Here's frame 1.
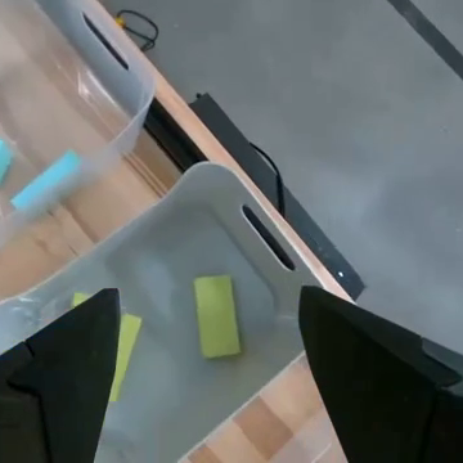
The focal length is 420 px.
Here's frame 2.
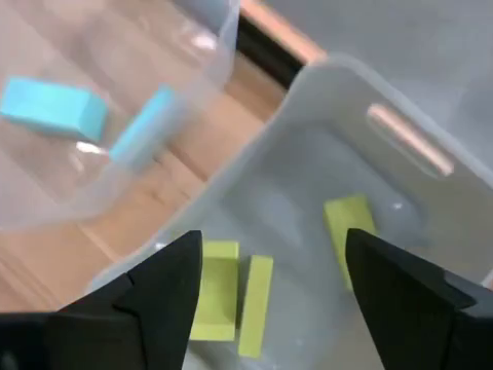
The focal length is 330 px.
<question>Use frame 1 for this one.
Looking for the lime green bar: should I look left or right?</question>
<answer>left</answer>
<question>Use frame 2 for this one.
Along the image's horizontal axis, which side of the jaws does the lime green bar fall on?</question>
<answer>right</answer>
